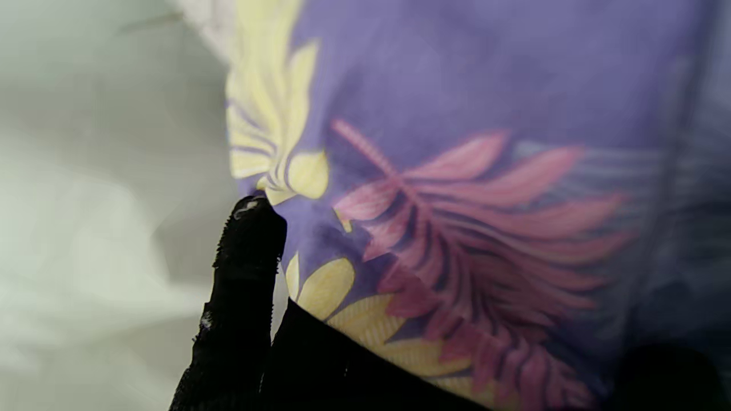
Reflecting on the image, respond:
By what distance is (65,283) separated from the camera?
1.624ft

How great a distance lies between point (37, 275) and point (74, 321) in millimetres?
118

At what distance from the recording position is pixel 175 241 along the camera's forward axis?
1.907ft

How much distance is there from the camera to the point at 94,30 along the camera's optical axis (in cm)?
41.7

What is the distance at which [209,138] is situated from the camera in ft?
1.848

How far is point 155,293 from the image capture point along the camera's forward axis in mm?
596

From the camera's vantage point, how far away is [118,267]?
530mm

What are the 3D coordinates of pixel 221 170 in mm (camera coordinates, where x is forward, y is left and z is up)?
(603, 264, 72)

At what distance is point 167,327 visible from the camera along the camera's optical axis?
64.6 cm

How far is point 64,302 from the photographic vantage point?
1.670ft

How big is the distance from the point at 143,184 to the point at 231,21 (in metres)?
0.309

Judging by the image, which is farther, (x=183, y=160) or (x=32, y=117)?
(x=183, y=160)

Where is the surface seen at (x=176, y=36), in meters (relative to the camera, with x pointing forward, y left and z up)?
(0.483, 0.284, 0.268)

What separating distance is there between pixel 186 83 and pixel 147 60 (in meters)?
0.059

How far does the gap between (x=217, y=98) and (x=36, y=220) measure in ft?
1.036

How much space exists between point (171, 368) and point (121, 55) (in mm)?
594

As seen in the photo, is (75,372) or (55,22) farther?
(75,372)

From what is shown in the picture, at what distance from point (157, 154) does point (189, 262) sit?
0.229m

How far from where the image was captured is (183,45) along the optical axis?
494 millimetres

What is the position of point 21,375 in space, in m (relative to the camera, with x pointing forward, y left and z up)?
(0.500, 0.555, -0.276)
